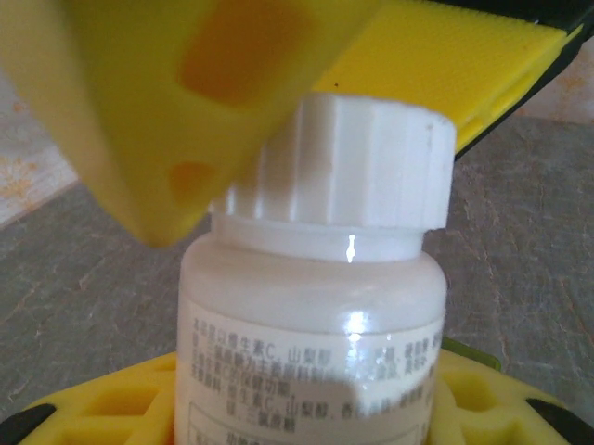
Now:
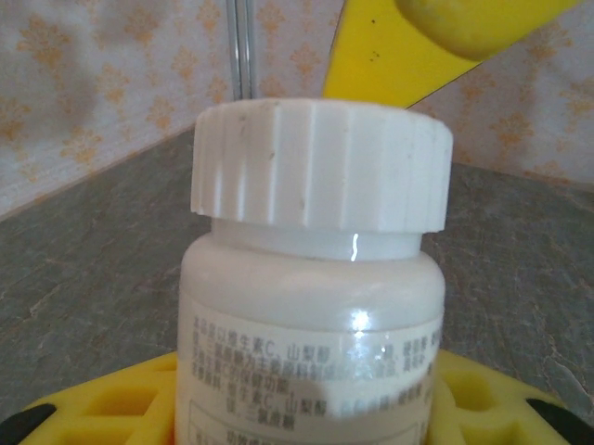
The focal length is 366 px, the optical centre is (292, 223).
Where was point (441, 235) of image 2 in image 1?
[494, 191]
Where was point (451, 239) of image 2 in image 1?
[506, 196]
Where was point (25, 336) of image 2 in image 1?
[76, 307]
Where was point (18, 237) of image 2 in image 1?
[65, 215]
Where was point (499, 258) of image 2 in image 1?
[563, 213]
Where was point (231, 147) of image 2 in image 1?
moved
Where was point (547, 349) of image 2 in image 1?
out of view
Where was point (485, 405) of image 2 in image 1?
on the gripper
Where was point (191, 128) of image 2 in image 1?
hidden
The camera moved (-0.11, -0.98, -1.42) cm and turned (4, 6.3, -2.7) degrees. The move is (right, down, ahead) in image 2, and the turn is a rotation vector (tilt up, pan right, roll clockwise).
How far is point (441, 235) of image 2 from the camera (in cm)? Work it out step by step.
Same point in image 1: (494, 191)
Lens distortion: small
With the camera's turn undone = (494, 191) rotated by (-4, -6.3, 2.7) degrees = (444, 226)
Disparity in y = 226 − 235 = -9 px, too small to triangulate
Depth by eye ≈ 39.4 cm
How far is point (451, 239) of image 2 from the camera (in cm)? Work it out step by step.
Same point in image 1: (506, 196)
Lens distortion: small
With the camera's turn undone = (506, 196) rotated by (-4, -6.3, 2.7) degrees = (455, 231)
Disparity in y = 231 − 239 = -8 px, too small to triangulate
Depth by eye ≈ 38.7 cm
